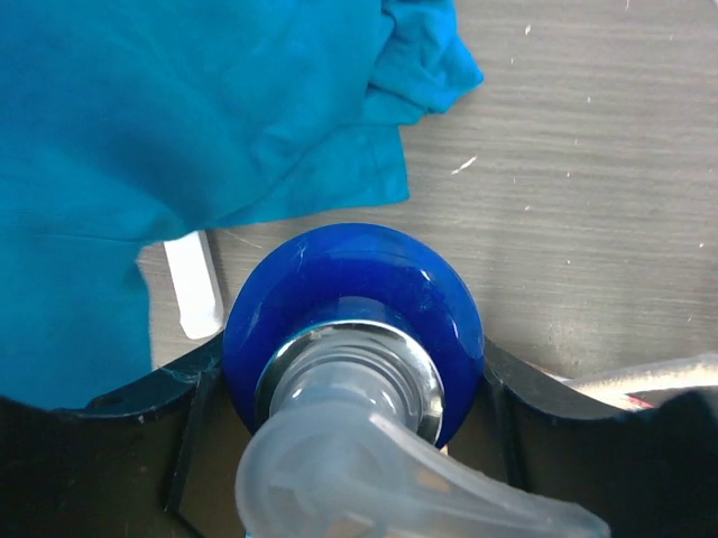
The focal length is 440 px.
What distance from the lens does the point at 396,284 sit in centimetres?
10.2

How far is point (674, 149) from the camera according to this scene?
346 mm

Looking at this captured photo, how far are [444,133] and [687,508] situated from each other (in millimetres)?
350

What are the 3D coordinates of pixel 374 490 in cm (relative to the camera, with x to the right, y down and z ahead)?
(0.2, 3.4, 6.8)

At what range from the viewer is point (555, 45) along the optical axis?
35.5cm

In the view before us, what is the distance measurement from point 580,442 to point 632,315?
1.150 ft

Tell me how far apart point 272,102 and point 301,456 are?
0.836 ft

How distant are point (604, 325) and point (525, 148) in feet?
0.509

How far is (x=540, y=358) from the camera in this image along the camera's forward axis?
350 mm

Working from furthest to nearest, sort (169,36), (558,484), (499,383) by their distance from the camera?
(169,36) → (499,383) → (558,484)

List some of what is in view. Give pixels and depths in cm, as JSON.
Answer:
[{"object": "blue-capped pump bottle", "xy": [337, 281], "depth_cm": 10.3}]

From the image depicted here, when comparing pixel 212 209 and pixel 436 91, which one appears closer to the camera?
pixel 212 209

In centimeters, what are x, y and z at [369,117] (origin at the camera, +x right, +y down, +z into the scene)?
(0.9, -12.3, 34.9)

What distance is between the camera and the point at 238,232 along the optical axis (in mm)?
372

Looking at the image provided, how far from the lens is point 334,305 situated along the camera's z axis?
9.8 cm

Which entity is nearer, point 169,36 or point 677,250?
point 169,36

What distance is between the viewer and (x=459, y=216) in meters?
0.358

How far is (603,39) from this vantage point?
0.353 m
